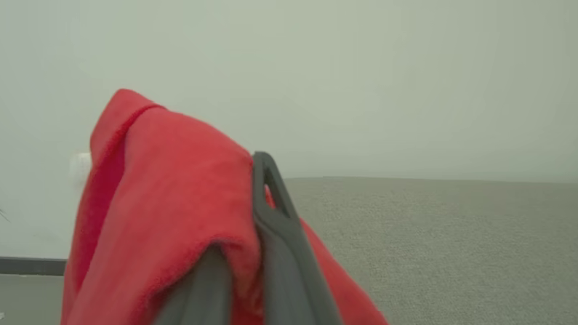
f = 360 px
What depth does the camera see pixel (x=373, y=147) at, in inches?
approx. 26.0 inches
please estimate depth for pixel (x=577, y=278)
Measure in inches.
approx. 14.5 inches
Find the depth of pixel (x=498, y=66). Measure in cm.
approx. 60.8 centimeters
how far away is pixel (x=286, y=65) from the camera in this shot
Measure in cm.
approx. 57.2 centimeters
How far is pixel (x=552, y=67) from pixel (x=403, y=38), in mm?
approx. 245 millimeters
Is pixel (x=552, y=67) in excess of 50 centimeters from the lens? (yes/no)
yes
